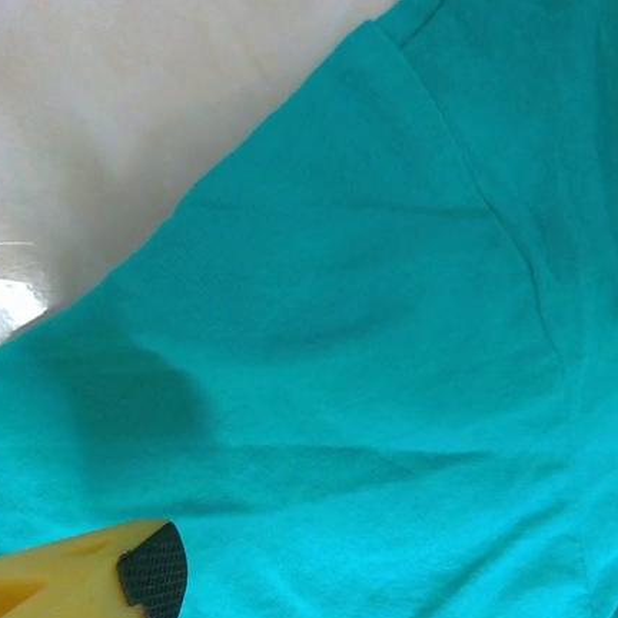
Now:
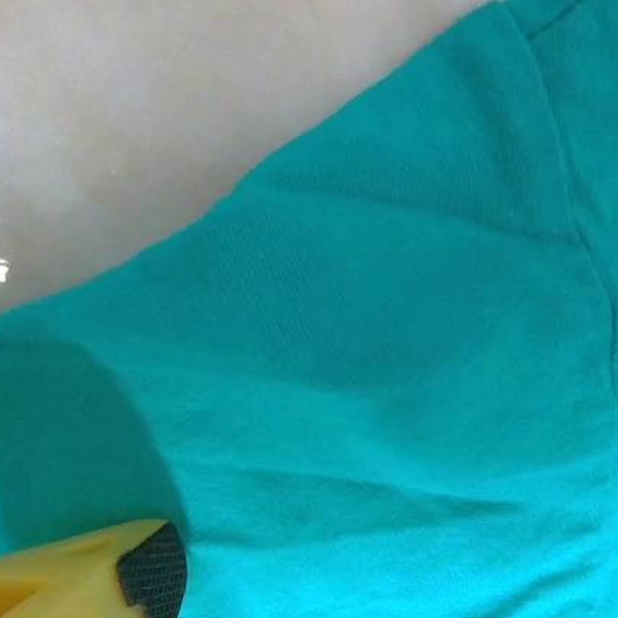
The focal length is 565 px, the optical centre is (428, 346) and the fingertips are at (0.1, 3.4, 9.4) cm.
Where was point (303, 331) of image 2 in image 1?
[252, 320]
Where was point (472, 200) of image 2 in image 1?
[381, 190]
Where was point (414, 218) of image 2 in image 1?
[332, 213]
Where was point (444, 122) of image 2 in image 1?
[342, 131]
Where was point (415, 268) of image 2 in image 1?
[336, 258]
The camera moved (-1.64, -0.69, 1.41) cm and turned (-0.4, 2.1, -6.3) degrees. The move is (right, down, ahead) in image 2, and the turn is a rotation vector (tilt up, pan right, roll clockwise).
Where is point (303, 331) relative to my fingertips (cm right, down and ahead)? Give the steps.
In image 1: (252, 320)
Lens distortion: small
Corrected for the turn = (252, 320) rotated by (0.4, -2.1, 6.3) degrees = (233, 295)
Disparity in x = 233 − 303 = -70 px
Pixels from centre = 233 − 428 = -195 px
Depth = (focal length × move right − pixels from centre × move ahead) ÷ disparity = (565 × (-1.64) − (-195) × 1.41) ÷ (-70) = (-926.6 − (-274.95)) ÷ (-70) = -651.65 ÷ (-70) = 9.3 cm
Right of the camera = (x − centre x) × depth ÷ focal length = (303 − 428) × 9.3 ÷ 565 = -2.1 cm
Down from the camera = (y − centre y) × depth ÷ focal length = (331 − 346) × 9.3 ÷ 565 = -0.2 cm
From the fingertips = (right, down, depth) − fingertips = (-2.1, -0.2, 9.3) − (0.1, 3.4, 9.4) = (-2.2, -3.6, -0.1) cm
Would the fingertips close on that exact spot? no
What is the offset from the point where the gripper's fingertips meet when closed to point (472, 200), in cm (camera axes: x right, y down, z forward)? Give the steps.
In image 1: (381, 190)
Lens distortion: small
Corrected for the turn = (381, 190) rotated by (0.4, -2.1, 6.3) degrees = (378, 180)
Disparity in x = 378 − 472 = -94 px
Pixels from centre = 378 − 428 = -50 px
Depth = (focal length × move right − pixels from centre × move ahead) ÷ disparity = (565 × (-1.64) − (-50) × 1.41) ÷ (-94) = (-926.6 − (-70.5)) ÷ (-94) = -856.1 ÷ (-94) = 9.1 cm
Right of the camera = (x − centre x) × depth ÷ focal length = (472 − 428) × 9.1 ÷ 565 = 0.7 cm
Down from the camera = (y − centre y) × depth ÷ focal length = (200 − 346) × 9.1 ÷ 565 = -2.4 cm
From the fingertips = (right, down, depth) − fingertips = (0.7, -2.4, 9.1) − (0.1, 3.4, 9.4) = (0.6, -5.8, -0.3) cm
Would the fingertips close on that exact spot? no
